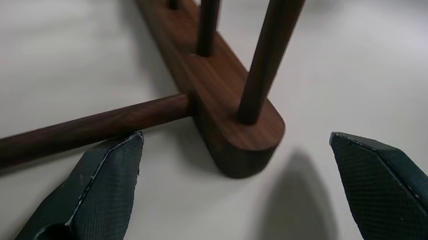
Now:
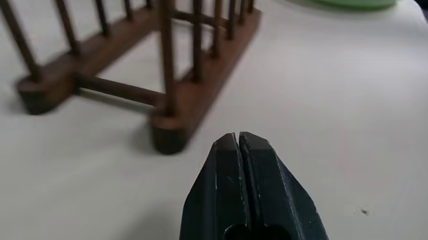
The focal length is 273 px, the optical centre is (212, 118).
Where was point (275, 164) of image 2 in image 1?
on the gripper
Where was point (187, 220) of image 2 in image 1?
on the gripper
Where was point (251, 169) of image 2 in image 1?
on the gripper
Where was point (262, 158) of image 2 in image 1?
on the gripper
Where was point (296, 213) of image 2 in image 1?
on the gripper
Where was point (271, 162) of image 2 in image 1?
on the gripper
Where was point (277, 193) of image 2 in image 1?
on the gripper
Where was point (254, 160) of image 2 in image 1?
on the gripper
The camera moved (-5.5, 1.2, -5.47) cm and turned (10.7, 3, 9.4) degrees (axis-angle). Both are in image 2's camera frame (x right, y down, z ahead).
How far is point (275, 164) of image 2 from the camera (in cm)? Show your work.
Same point in image 1: it moves with the camera, so can't triangulate
Depth ≈ 7.5 cm
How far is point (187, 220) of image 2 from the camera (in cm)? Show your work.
Same point in image 1: it moves with the camera, so can't triangulate
Depth ≈ 6.3 cm
